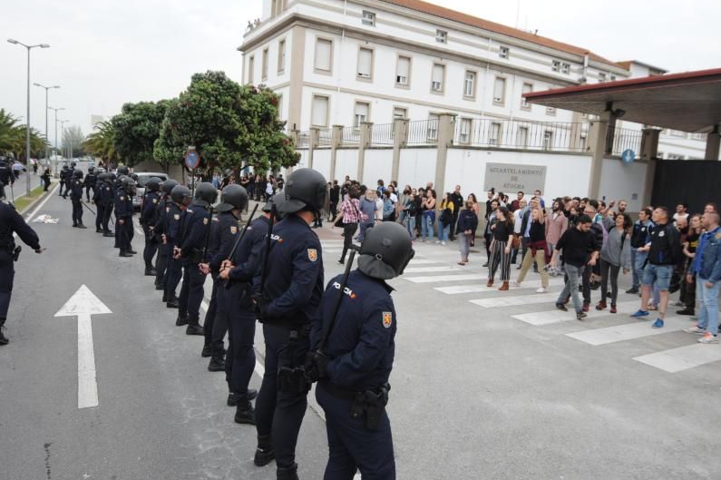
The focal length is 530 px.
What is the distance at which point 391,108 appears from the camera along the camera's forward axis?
119ft

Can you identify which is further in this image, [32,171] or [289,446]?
[32,171]

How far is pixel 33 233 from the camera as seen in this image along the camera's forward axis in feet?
22.4

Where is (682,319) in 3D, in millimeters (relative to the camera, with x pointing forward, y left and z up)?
(9191, -5580, -1383)

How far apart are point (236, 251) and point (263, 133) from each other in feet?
55.1

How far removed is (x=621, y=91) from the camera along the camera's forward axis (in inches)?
553

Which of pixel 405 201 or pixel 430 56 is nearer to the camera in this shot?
pixel 405 201

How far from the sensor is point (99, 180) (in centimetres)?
1602

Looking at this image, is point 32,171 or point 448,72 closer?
point 448,72

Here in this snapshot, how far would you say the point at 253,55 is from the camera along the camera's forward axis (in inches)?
1525

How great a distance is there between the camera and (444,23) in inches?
1464

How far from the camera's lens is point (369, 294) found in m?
2.89

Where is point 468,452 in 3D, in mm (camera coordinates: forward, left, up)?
(4335, -877, -1724)

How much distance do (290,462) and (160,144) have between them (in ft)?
66.5

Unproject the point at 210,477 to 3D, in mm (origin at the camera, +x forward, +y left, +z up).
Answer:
(3823, 1066, -1692)

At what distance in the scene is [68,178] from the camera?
27819mm

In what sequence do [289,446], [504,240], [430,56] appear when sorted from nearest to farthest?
1. [289,446]
2. [504,240]
3. [430,56]

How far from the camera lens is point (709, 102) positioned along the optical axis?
14820 mm

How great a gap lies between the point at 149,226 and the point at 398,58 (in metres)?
28.4

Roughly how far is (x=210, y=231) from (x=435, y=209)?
13.4 meters

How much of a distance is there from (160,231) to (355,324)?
305 inches

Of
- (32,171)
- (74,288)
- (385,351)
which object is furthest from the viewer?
(32,171)

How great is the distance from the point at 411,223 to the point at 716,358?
11.6 meters
